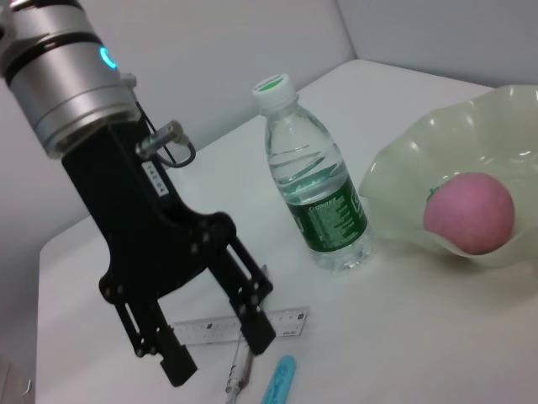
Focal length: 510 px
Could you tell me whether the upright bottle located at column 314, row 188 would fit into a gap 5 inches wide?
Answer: yes
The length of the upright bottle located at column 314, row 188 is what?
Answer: 17.9 centimeters
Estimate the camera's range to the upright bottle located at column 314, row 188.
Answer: 40.7 centimeters
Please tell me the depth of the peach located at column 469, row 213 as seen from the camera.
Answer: 37.3 centimeters
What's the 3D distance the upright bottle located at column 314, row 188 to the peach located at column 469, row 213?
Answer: 11.6 centimeters
